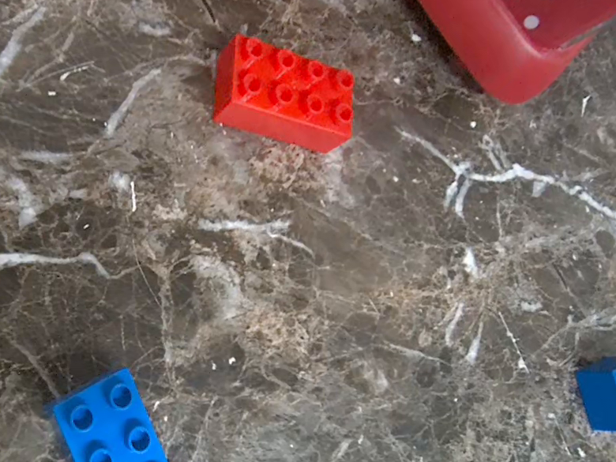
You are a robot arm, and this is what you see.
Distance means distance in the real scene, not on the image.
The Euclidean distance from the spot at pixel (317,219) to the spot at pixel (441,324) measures 3.4 inches.
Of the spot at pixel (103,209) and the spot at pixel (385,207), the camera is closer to the spot at pixel (103,209).
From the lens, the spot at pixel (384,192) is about 12.1 inches away.
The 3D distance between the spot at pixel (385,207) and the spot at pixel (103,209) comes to 6.0 inches.
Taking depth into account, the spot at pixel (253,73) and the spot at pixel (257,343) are 4.4 inches apart.
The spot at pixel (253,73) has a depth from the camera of 9.7 inches.
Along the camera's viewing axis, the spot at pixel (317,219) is 10.9 inches out.
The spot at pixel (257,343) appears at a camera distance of 9.5 inches.
